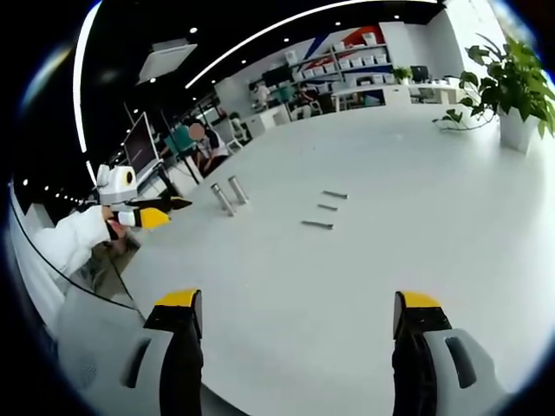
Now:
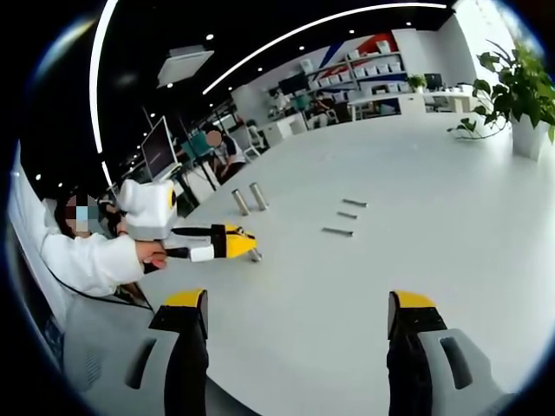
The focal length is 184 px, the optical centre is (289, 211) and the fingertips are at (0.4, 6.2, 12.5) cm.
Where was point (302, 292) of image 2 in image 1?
[284, 287]
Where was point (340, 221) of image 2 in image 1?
[320, 214]
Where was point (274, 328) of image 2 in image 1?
[261, 325]
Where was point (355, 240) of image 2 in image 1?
[336, 233]
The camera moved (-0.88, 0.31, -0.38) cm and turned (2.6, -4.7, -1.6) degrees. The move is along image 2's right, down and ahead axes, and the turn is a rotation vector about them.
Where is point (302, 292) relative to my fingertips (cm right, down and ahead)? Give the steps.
In image 1: (284, 287)
Lens distortion: small
Without the rotation = (284, 287) rotated by (-2.6, 4.7, 1.6) degrees = (297, 297)
Disparity in x = 297 − 302 = -5 px, too small to triangulate
Depth ≈ 20.3 cm
Right of the camera ≈ 1.6 cm
Down from the camera ≈ 9.6 cm
From the fingertips = (right, down, depth) − fingertips = (1.6, 9.6, 20.3) − (0.4, 6.2, 12.5) = (1.2, 3.4, 7.8) cm
Between the fingers? no
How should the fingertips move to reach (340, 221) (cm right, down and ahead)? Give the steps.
In image 1: (320, 214)
Lens distortion: small
Without the rotation = (320, 214) rotated by (-2.6, 4.7, 1.6) degrees = (336, 224)
Disparity in x = 336 − 340 = -4 px, too small to triangulate
Depth ≈ 28.3 cm
Right of the camera ≈ 8.1 cm
Down from the camera ≈ 1.6 cm
From the fingertips = (right, down, depth) − fingertips = (8.1, 1.6, 28.3) − (0.4, 6.2, 12.5) = (7.7, -4.6, 15.8) cm
Between the fingers? no
